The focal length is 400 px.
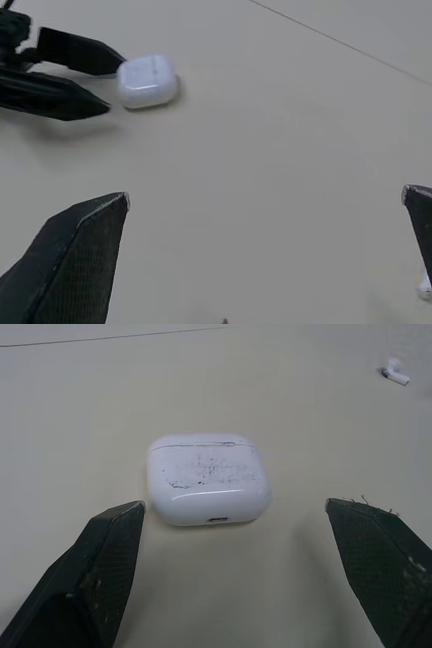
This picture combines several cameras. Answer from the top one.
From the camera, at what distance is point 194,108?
278mm

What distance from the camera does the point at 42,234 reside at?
74 millimetres

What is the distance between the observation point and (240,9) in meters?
0.390

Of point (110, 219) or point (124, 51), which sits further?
point (124, 51)

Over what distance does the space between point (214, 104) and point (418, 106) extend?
5.32 inches

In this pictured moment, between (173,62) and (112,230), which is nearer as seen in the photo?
(112,230)

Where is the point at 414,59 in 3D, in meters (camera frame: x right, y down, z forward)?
(0.152, -0.078, 0.297)

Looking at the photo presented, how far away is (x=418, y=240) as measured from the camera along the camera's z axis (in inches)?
3.71

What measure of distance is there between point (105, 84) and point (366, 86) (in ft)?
0.637

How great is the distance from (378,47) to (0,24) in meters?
0.276

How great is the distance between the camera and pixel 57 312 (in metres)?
0.064

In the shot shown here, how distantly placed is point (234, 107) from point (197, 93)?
3.4 cm

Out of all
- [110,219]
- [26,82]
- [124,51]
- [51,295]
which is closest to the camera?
[51,295]

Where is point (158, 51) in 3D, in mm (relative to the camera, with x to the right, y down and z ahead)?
(-48, -93, 343)

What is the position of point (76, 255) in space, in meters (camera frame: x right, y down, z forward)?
(-0.024, 0.016, 0.071)

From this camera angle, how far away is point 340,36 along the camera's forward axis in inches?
13.12

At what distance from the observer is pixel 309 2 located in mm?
389

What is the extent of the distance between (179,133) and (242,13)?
0.183m

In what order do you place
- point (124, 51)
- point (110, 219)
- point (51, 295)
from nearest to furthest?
point (51, 295), point (110, 219), point (124, 51)

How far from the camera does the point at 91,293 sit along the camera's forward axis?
7.6 centimetres

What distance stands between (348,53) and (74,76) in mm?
219

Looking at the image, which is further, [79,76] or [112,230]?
[79,76]

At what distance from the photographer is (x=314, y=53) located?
0.316 meters
